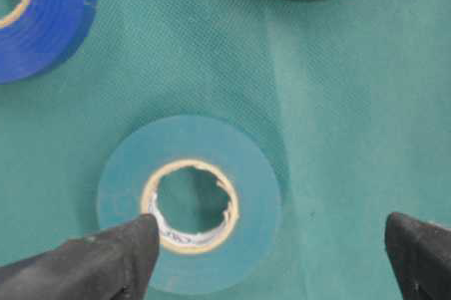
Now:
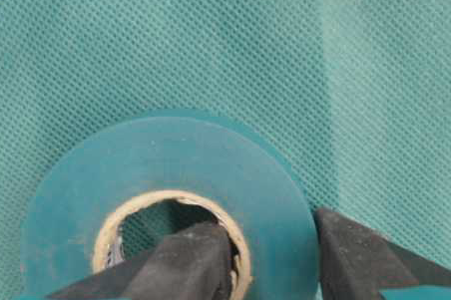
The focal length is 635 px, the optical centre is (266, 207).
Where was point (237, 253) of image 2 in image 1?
[230, 200]
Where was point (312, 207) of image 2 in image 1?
[275, 173]
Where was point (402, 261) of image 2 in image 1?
on the gripper
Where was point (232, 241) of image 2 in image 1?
[222, 193]
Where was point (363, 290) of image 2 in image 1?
on the gripper
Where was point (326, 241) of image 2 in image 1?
on the gripper
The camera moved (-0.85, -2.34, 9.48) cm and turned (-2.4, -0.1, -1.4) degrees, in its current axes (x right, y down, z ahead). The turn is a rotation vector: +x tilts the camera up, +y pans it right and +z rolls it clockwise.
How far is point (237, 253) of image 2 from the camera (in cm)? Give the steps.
Match in image 1: (230, 200)
Lens distortion: small
Without the rotation = (230, 200) rotated by (2.4, 0.1, 1.4) degrees = (232, 173)
Disparity in y = 173 − 253 = -80 px
Pixels from centre = 173 − 207 = -34 px
Depth = (focal length × move down − pixels from centre × move ahead) / disparity = (635 × (-2.34) − (-34) × 9.48) / (-80) = (-1485.9 − (-322.32)) / (-80) = -1163.58 / (-80) = 14.5 cm
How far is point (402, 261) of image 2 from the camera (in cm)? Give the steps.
Match in image 1: it moves with the camera, so can't triangulate
Depth ≈ 11.3 cm
